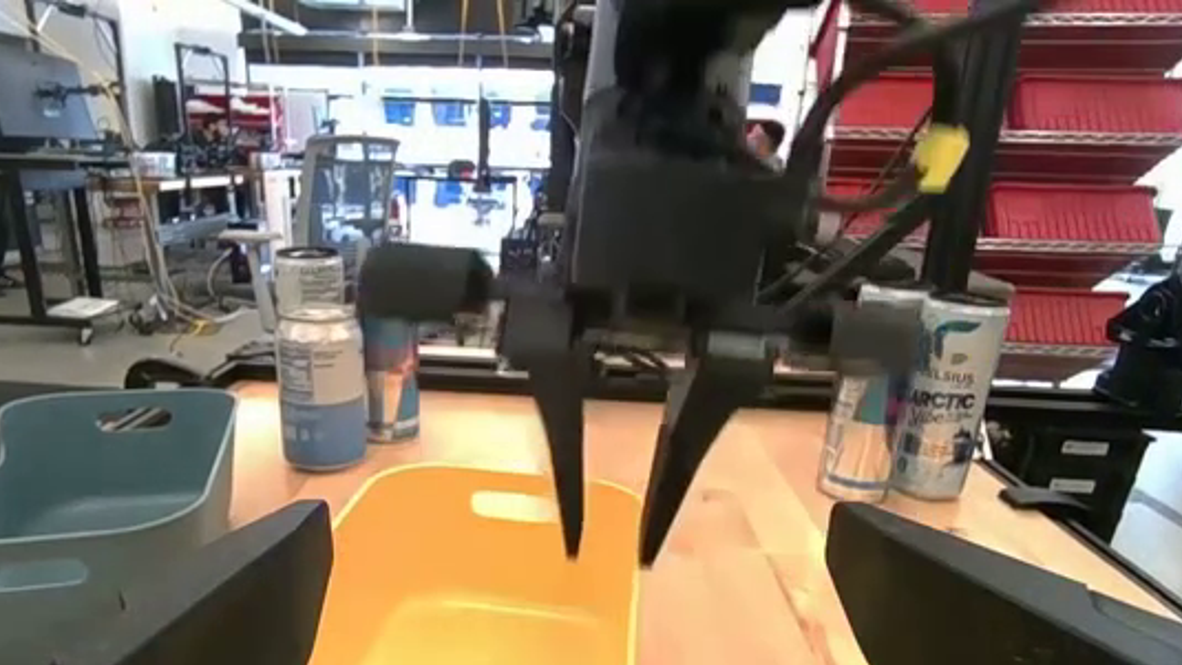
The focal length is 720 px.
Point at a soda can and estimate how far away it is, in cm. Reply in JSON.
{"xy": [964, 319], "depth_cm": 53.8}
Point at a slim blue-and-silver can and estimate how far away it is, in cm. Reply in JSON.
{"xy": [396, 385], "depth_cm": 61.3}
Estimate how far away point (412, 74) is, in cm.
377.7
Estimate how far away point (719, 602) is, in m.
0.41
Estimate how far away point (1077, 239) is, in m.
1.57
